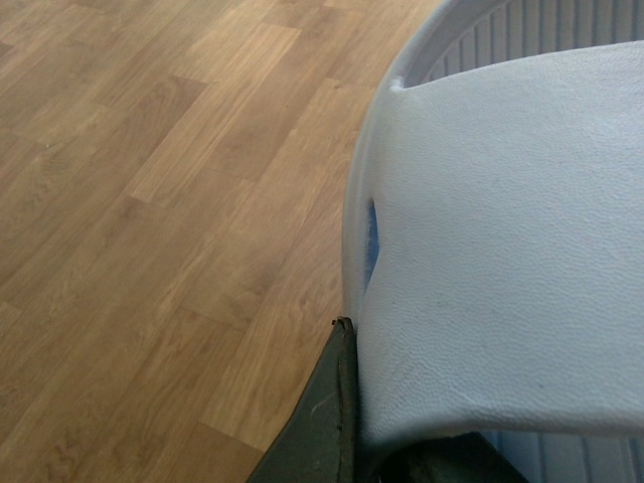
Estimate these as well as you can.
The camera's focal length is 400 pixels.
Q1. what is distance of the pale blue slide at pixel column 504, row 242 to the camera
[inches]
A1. 2.4 inches.

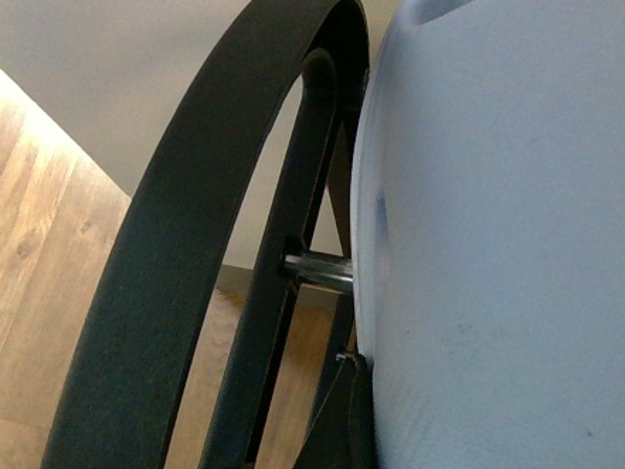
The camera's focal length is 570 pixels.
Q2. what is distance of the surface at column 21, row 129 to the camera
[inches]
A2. 32.5 inches.

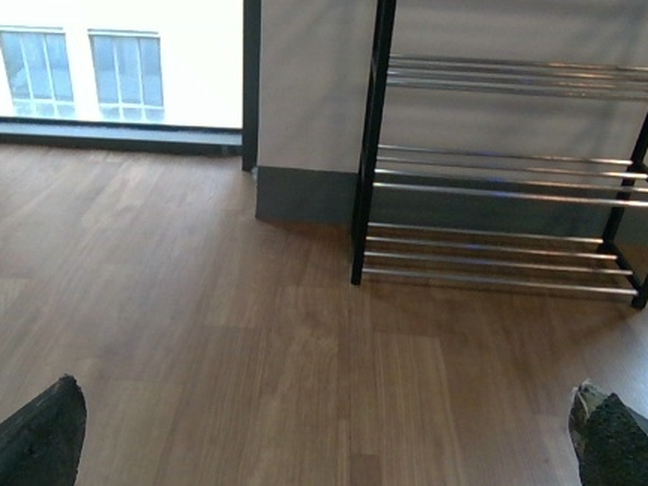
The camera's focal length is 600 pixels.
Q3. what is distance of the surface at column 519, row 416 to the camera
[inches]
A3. 31.9 inches.

